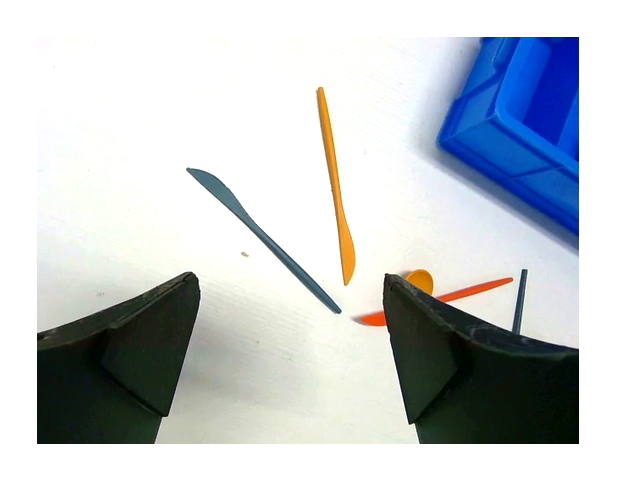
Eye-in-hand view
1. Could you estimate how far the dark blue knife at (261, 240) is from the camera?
300 millimetres
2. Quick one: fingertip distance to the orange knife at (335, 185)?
186 millimetres
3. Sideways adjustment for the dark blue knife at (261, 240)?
left by 31 millimetres
